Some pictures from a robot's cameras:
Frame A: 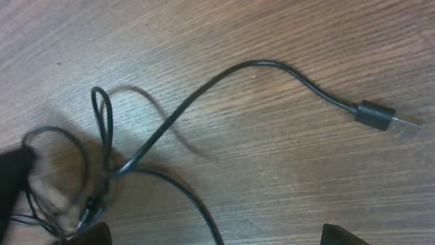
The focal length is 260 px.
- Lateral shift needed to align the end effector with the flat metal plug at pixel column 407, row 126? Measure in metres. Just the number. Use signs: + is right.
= 0.100
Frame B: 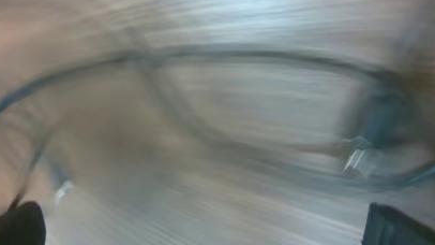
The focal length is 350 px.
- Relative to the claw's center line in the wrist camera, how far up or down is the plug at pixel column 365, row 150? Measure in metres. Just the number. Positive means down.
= -0.006
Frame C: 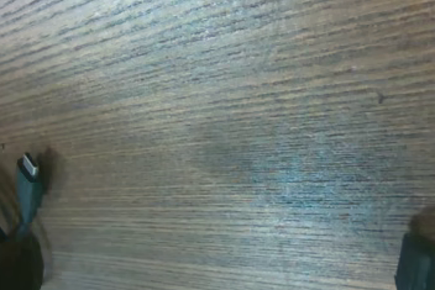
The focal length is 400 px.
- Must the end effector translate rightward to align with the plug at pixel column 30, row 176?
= no
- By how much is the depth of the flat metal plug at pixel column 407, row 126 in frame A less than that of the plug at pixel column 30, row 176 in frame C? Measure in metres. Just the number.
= 0.023
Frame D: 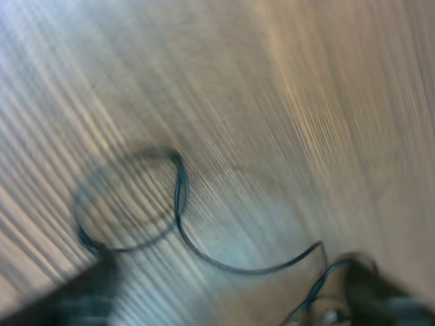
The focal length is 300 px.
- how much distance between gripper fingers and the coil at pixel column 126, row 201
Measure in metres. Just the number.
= 0.148
